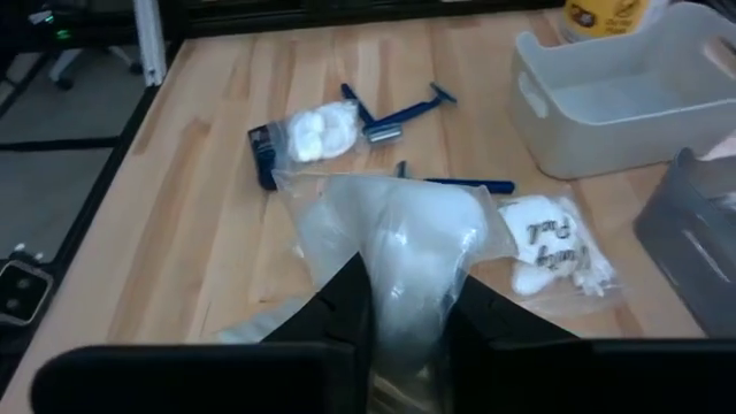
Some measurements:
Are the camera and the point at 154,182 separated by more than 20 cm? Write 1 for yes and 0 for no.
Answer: 1
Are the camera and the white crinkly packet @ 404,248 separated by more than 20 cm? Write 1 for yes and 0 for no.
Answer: 0
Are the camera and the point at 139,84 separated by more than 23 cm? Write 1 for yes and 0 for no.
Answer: 1
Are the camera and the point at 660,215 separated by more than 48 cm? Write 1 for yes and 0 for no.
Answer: 0
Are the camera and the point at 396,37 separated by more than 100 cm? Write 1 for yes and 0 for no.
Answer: 0
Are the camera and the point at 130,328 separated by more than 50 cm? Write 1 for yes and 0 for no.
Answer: 0
